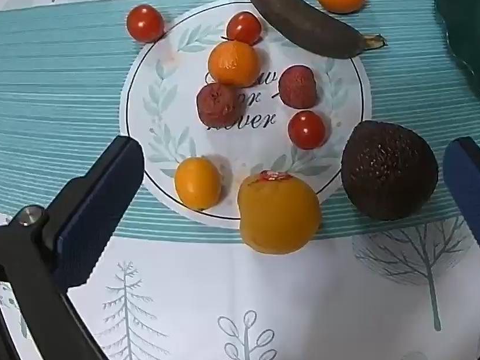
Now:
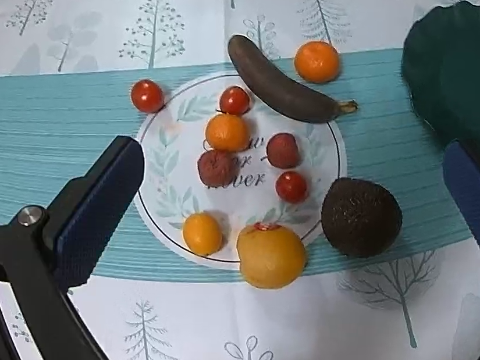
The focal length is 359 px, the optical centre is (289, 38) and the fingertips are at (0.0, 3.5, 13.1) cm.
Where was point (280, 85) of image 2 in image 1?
[297, 12]
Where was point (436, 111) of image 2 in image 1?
[474, 53]
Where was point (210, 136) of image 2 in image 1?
[214, 66]
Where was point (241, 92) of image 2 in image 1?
[251, 18]
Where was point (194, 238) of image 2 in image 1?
[188, 188]
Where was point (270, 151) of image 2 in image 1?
[283, 87]
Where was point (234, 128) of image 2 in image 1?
[241, 58]
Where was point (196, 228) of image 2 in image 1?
[191, 176]
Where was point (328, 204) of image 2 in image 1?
[350, 152]
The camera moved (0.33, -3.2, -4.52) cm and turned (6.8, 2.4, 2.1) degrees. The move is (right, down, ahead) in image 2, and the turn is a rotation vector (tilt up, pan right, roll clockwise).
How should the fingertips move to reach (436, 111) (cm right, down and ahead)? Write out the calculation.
Same point in image 1: (474, 53)
Lens distortion: too large to triangulate
Estimated depth ~ 33.5 cm
Right of the camera ~ 14.9 cm
Down from the camera ~ 7.3 cm
Offset = (right, down, depth) - fingertips = (14.9, 7.3, 33.5) - (0.0, 3.5, 13.1) = (14.9, 3.8, 20.4) cm
Would the fingertips close on that exact spot? no
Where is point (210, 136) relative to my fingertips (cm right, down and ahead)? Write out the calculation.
Same point in image 1: (214, 66)
Lens distortion: too large to triangulate
Estimated depth ~ 30.0 cm
Right of the camera ~ -6.8 cm
Down from the camera ~ 8.5 cm
Offset = (right, down, depth) - fingertips = (-6.8, 8.5, 30.0) - (0.0, 3.5, 13.1) = (-6.8, 5.0, 16.9) cm
Would the fingertips close on that exact spot? no
